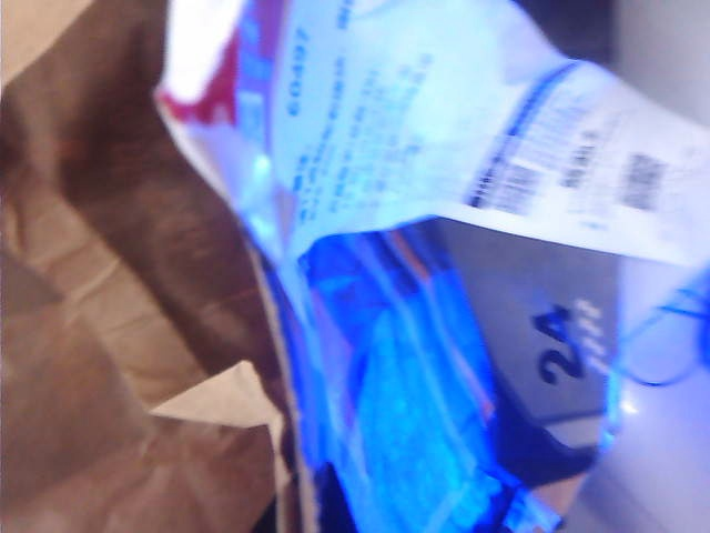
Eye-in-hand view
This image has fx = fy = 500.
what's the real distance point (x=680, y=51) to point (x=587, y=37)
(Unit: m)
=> Roughly 0.048 m
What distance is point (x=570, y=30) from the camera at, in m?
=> Roughly 0.287 m
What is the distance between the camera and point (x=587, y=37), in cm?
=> Roughly 28.5 cm
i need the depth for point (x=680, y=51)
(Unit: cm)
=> Roughly 26.6 cm
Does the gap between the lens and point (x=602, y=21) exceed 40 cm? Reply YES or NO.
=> NO
